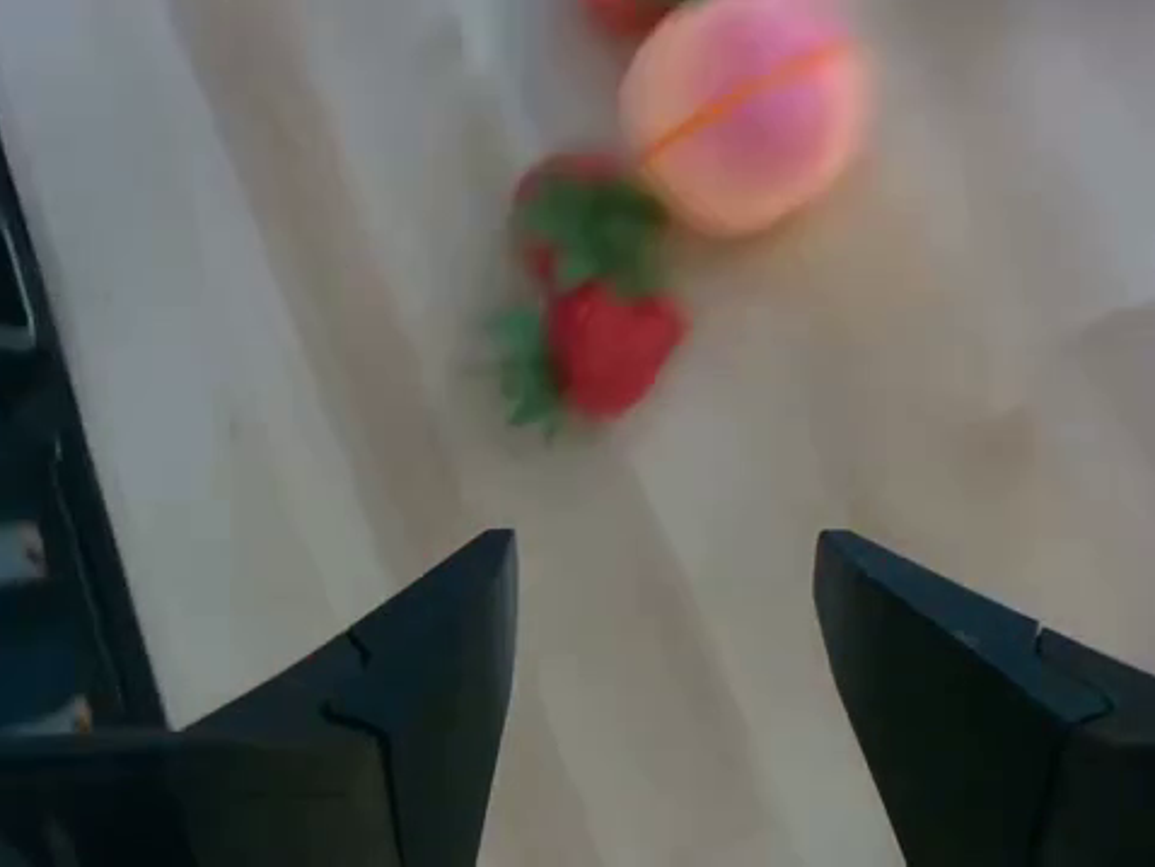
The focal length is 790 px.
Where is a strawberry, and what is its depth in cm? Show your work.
Position in the image: (585, 216)
Opposite edges: (512, 220), (665, 225)
Size in pixels = √((665 − 512)² + (225 − 220)²) = 153 px
True size ≈ 3.7 cm
Depth = focal length × true size ÷ size in pixels = 790 × 3.7 ÷ 153 = 19.1 cm
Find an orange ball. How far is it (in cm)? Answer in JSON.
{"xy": [747, 90], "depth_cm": 15.6}
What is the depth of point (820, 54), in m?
0.159
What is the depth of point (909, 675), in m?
0.081
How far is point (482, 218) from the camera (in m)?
0.209
